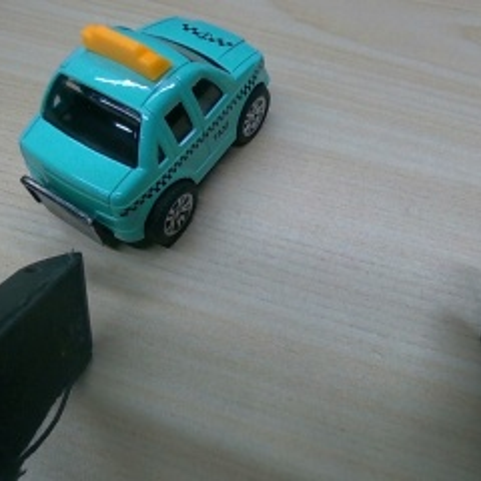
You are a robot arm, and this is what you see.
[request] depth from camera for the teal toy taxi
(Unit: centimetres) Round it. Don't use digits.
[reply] nine centimetres
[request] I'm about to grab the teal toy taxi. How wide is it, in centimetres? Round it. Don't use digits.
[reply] four centimetres
